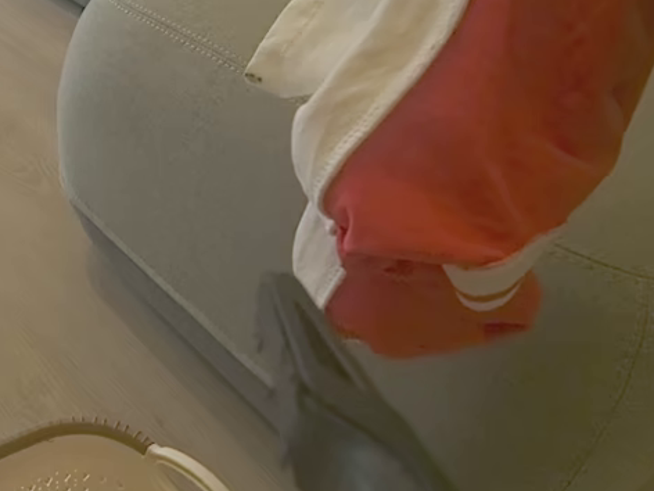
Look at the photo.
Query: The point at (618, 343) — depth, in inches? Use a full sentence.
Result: The point at (618, 343) is at a depth of 16.2 inches.
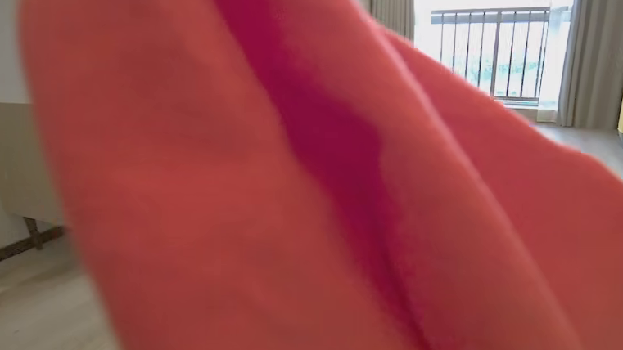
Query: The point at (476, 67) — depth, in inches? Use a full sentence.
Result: The point at (476, 67) is at a depth of 130.6 inches.
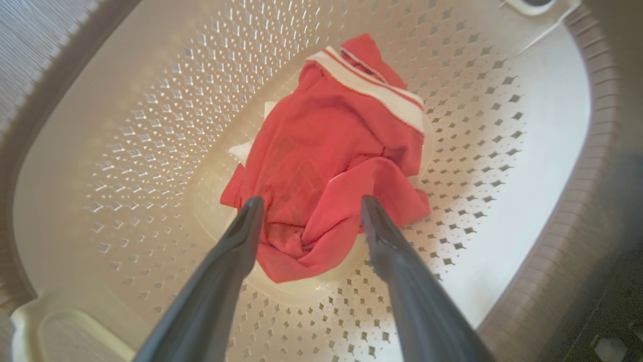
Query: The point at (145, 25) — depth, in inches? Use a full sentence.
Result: The point at (145, 25) is at a depth of 4.5 inches.
